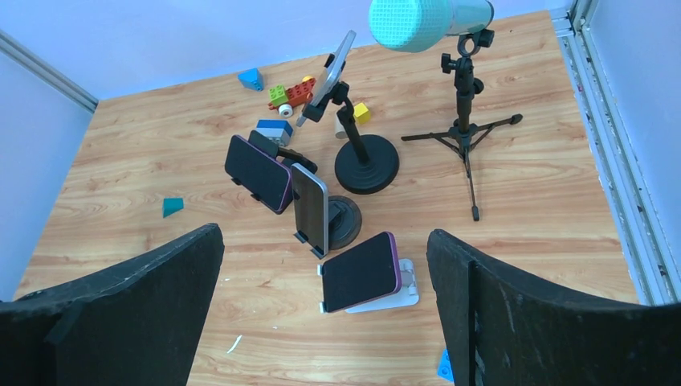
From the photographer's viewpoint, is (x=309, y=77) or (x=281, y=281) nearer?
(x=281, y=281)

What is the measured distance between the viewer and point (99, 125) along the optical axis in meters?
0.90

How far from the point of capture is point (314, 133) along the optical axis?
0.67m

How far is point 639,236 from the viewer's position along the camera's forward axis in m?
0.45

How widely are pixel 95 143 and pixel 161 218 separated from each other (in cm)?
36.2

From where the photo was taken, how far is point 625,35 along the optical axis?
51.0cm

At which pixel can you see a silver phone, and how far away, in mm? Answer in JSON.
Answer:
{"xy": [310, 207], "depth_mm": 496}

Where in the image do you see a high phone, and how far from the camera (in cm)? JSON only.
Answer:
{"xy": [337, 60], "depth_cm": 34.9}

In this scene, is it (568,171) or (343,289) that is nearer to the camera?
(343,289)

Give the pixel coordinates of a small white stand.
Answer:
(404, 294)

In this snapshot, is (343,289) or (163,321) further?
(343,289)

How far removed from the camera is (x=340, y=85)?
412 mm

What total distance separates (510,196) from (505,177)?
0.03 metres

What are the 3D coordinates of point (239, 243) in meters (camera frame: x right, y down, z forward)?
(-0.173, 0.093, 0.614)

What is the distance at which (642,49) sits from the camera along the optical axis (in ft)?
1.54

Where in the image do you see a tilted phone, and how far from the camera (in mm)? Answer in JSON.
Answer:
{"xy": [257, 173], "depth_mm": 548}

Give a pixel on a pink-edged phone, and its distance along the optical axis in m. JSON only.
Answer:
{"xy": [360, 272], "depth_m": 0.420}

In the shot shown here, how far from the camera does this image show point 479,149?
0.56 m

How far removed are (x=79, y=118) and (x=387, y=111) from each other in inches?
33.70

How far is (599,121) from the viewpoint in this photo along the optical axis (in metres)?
0.53

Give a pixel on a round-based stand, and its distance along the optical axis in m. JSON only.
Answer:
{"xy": [345, 221], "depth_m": 0.553}

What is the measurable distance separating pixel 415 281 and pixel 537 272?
16.1 centimetres

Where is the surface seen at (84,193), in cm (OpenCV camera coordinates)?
(-59.2, 0.6, 80.0)
